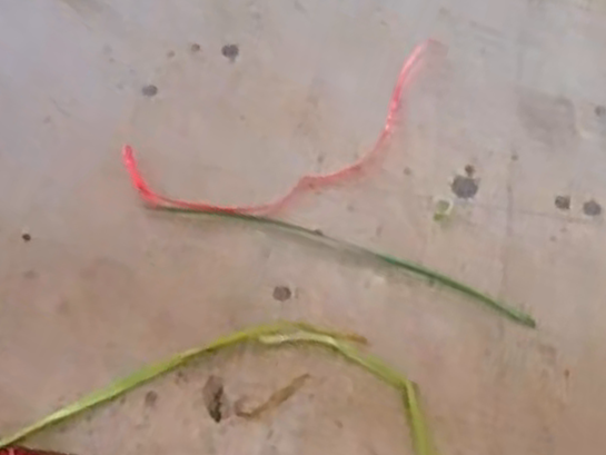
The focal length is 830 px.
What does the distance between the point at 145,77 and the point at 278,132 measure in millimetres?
111

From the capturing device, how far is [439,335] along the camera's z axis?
480 mm

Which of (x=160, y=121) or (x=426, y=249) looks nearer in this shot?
(x=426, y=249)

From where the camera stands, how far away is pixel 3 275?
0.507 m

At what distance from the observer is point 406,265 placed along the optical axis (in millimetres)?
511

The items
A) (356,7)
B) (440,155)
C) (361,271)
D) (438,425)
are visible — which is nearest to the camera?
(438,425)

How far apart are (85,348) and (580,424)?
282mm

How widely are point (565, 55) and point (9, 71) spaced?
0.411 metres

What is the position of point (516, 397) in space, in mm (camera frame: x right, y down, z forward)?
(119, 95, 458)

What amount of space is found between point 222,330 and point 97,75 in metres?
0.234

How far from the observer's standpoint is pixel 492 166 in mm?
555

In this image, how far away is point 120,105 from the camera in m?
0.586

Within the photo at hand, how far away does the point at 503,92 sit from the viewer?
596mm

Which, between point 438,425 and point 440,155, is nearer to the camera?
point 438,425

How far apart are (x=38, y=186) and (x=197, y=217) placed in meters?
0.109

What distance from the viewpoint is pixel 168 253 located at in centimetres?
51.7

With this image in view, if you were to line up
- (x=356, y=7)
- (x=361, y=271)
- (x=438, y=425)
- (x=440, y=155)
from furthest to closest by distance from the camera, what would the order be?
1. (x=356, y=7)
2. (x=440, y=155)
3. (x=361, y=271)
4. (x=438, y=425)

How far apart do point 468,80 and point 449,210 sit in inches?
4.74

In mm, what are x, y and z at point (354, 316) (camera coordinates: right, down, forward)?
(30, 53, 489)

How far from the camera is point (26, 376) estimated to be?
0.473 meters

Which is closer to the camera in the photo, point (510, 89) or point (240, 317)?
point (240, 317)

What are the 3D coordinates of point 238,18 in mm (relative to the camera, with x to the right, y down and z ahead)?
(-49, -160, 640)

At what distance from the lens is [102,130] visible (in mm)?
574
